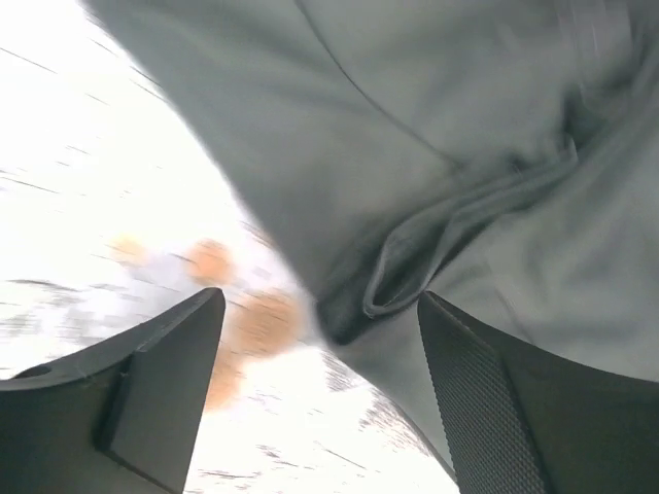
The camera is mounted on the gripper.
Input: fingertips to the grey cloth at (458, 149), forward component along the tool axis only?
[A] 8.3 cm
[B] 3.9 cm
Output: [A]
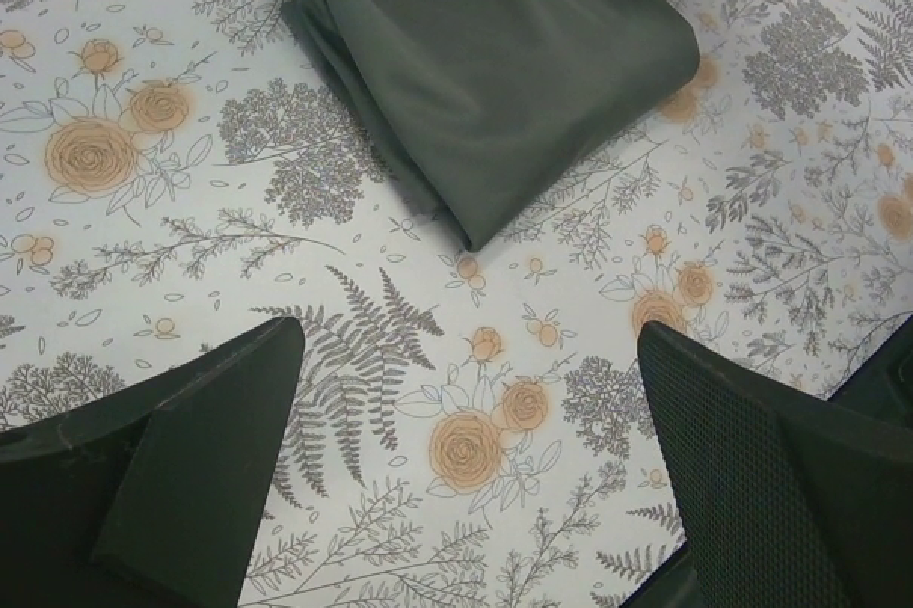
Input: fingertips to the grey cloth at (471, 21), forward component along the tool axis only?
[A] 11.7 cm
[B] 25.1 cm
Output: [B]
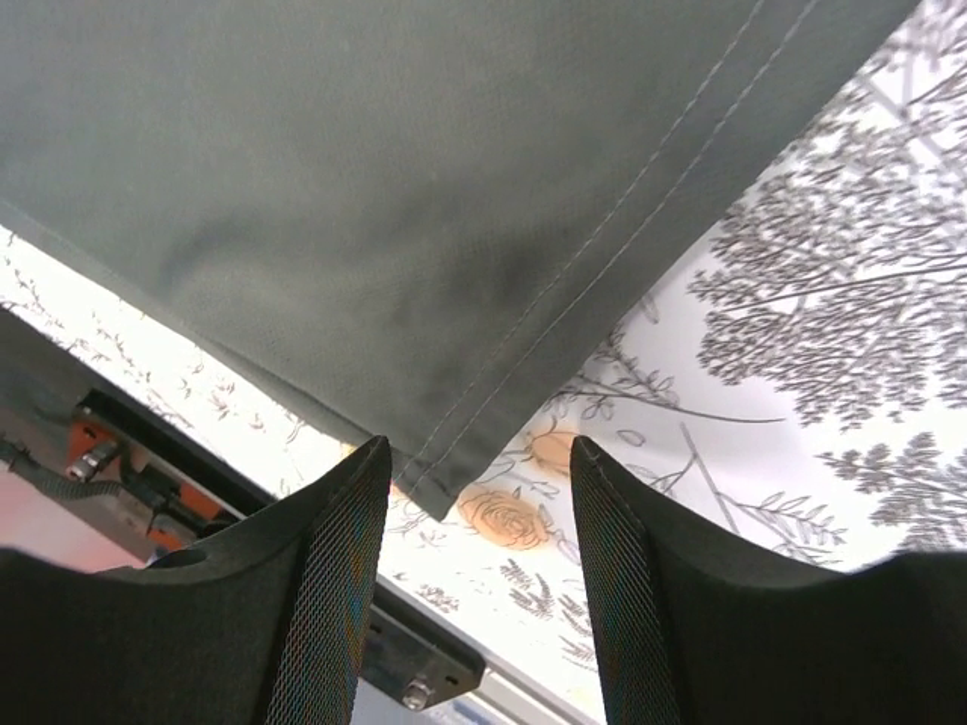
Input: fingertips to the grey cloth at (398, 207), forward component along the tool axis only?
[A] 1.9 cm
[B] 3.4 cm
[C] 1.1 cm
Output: [B]
